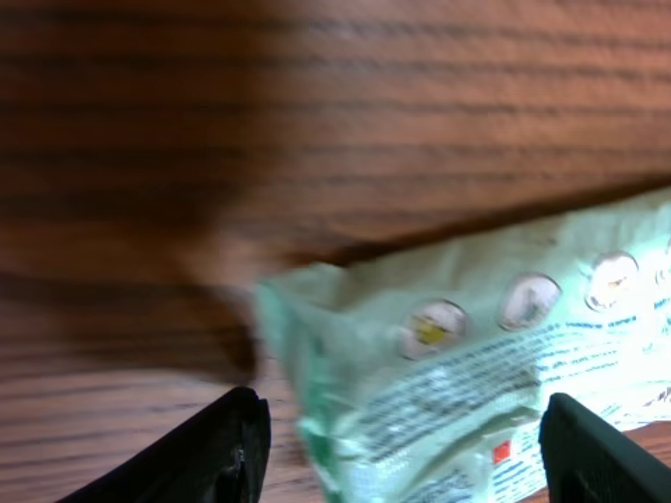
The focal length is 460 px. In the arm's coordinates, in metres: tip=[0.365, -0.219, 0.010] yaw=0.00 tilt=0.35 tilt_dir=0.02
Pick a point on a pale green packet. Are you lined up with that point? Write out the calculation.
Pale green packet: pixel (431, 340)
Spot straight below the gripper: (395, 413)
Gap right in the image ≈ 0.004 m
Gap up in the image ≈ 0.024 m
Image right, in the arm's axes = (cos(yaw), sin(yaw)) = (cos(0.00), sin(0.00)) = (1.000, 0.000)
Image up, in the arm's axes = (-sin(yaw), cos(yaw)) = (0.000, 1.000)
Move = gap right * image right + gap up * image up = 0.004 * (1.000, 0.000) + 0.024 * (0.000, 1.000) = (0.004, 0.024) m
New position = tip + move = (0.365, -0.219) + (0.004, 0.024) = (0.369, -0.195) m
Distance to move = sqrt(0.004^2 + 0.024^2) = 0.024 m
Lined up (within 0.02 m)? 0.024 >= 0.02, so no
